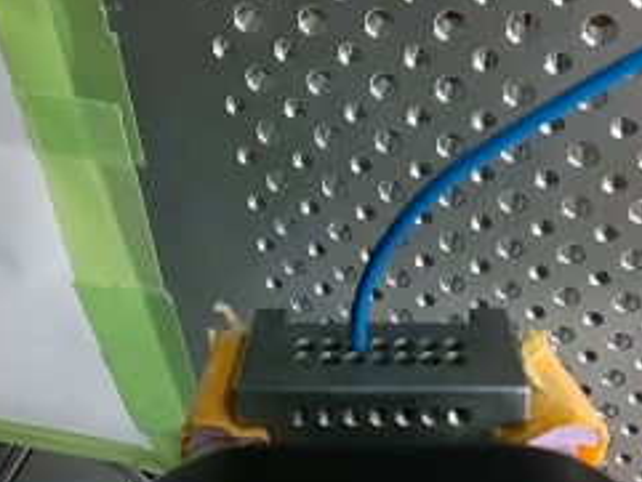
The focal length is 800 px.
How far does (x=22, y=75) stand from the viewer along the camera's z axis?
280 mm

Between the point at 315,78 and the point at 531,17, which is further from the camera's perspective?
the point at 315,78

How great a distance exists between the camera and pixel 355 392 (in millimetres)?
110

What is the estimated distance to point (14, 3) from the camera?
26.1 cm

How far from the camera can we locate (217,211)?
298mm

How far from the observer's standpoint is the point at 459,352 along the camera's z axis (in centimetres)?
11.4

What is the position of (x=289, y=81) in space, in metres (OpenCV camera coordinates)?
(-0.010, -0.050, 0.251)

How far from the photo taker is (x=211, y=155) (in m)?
0.28

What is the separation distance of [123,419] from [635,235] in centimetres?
27.8

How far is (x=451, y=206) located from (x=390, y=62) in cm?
5.6

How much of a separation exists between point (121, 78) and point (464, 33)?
0.12 m

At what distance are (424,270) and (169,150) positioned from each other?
0.328 feet

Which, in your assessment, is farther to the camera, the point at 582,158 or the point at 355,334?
the point at 582,158

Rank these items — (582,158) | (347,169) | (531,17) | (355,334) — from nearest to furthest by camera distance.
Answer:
(355,334), (531,17), (582,158), (347,169)

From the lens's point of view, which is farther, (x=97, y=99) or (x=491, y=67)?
(x=97, y=99)

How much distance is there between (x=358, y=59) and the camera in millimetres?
240

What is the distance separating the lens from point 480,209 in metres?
0.26

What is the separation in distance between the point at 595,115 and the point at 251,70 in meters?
0.10

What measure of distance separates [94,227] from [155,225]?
0.03m

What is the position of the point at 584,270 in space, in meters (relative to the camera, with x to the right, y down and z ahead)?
(0.090, 0.010, 0.268)

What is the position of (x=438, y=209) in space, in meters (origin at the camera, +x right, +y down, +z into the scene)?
(0.040, -0.011, 0.268)

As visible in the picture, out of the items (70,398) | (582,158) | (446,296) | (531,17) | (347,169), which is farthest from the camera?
(70,398)

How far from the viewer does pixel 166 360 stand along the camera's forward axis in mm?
370
